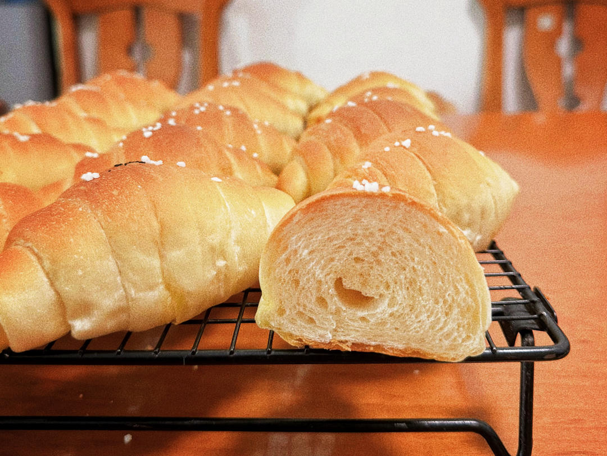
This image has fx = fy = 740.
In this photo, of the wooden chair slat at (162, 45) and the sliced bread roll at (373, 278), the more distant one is the wooden chair slat.
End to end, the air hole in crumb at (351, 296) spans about 1.3 centimeters.
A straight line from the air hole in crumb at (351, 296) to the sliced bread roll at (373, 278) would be 1.0 centimeters long.
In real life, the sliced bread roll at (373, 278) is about 7.3 centimeters long.
